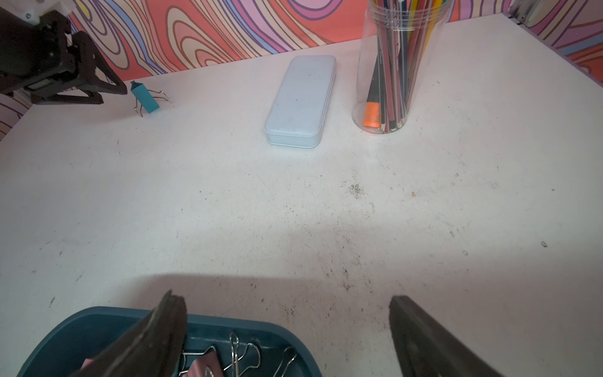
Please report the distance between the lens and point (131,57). The camera is 52.3 cm from point (131,57).
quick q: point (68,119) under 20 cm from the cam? no
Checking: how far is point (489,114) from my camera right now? 31.8 cm or so.
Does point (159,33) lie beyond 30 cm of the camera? yes
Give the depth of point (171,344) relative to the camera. That's 8.5 cm.
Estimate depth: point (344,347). 20.2 cm or so.
